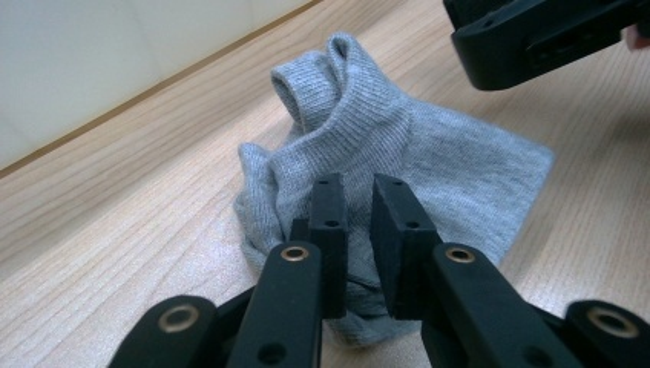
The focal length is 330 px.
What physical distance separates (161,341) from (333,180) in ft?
0.190

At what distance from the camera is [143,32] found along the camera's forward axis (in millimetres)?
134

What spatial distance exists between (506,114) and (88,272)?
184 millimetres

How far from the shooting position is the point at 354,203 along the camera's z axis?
0.336 ft

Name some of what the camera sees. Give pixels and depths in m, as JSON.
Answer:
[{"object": "grey sock", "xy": [399, 154], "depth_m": 0.104}]

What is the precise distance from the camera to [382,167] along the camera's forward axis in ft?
0.345

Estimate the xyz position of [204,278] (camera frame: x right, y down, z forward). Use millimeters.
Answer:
(-39, 31, 109)

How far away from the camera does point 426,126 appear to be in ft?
0.362

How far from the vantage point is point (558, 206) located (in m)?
0.131

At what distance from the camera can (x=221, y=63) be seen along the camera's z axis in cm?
17.2

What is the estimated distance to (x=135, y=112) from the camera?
0.492ft

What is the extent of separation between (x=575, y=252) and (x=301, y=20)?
0.591 feet

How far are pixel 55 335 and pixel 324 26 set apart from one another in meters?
0.187

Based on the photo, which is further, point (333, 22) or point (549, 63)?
point (333, 22)

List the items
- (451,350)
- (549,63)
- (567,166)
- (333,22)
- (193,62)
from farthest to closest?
(333,22)
(193,62)
(567,166)
(549,63)
(451,350)

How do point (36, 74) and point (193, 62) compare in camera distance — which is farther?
point (193, 62)

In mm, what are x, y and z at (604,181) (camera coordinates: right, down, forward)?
(117, -1, 139)

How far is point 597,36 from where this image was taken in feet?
0.294
